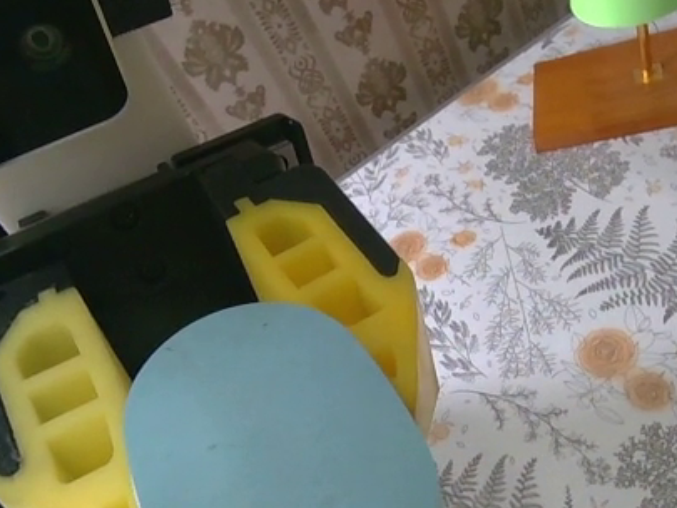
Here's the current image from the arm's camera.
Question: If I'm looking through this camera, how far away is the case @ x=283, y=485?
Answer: 8.9 cm

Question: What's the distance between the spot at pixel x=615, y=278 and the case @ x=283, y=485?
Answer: 44.8 cm

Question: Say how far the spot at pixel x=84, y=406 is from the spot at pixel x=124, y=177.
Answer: 7.1 cm

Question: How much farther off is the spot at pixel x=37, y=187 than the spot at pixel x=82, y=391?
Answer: 3.9 cm

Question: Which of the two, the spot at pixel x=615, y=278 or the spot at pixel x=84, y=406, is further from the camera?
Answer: the spot at pixel x=615, y=278

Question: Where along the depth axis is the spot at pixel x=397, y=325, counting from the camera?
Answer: 12.2 cm

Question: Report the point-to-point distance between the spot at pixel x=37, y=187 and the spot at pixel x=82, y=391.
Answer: 6.1 cm

